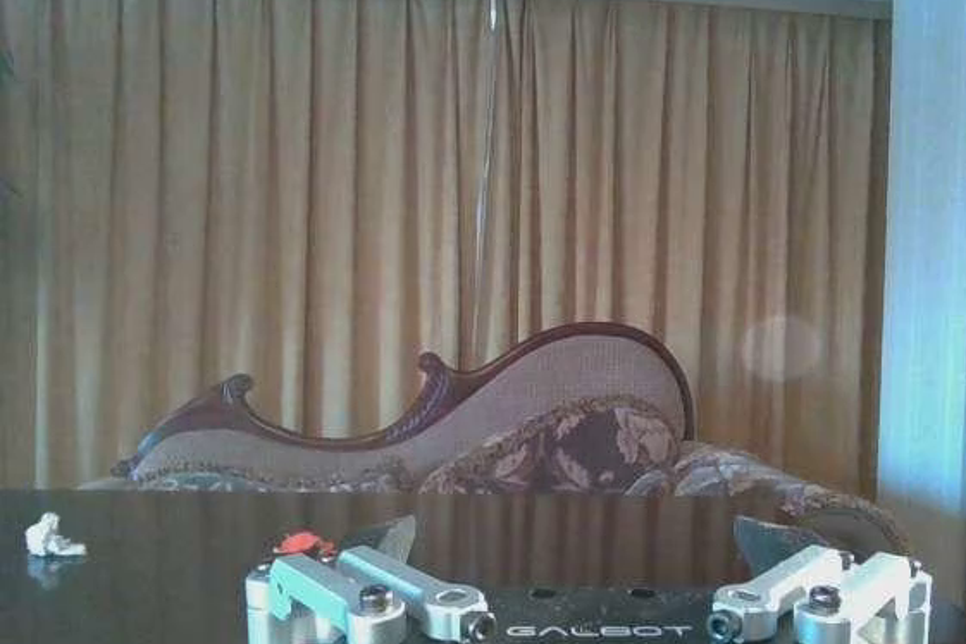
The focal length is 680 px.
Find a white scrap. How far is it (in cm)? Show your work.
Position in the image: (50, 538)
Opposite edges: (55, 513), (55, 557)
Apparent span = 557 − 513 = 44 px
True span ≈ 3.7 cm
Distance from the camera = focal length × true span ÷ apparent span = 680 × 3.7 ÷ 44 = 57.2 cm
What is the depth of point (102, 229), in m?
2.40
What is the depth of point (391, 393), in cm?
254.5
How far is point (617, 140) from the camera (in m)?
2.61
